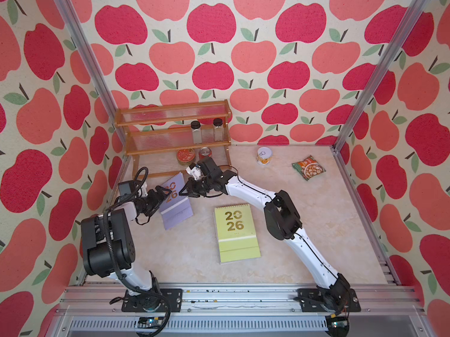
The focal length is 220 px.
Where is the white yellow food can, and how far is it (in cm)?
(264, 153), 111.3 cm
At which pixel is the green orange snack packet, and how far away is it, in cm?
(308, 168), 109.3 cm
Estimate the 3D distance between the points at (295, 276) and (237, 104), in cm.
78.5
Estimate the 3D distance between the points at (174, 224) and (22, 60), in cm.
71.2
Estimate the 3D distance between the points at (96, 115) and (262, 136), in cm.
82.3
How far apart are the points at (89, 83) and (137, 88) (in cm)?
18.9
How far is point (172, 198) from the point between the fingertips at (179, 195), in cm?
4.0
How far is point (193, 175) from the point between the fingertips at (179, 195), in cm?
11.0
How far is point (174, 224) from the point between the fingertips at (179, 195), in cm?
12.4
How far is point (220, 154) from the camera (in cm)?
118.8
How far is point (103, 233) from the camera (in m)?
0.518
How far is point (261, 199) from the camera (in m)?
0.656
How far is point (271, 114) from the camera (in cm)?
112.2
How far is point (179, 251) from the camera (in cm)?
86.9
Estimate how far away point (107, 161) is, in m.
1.047
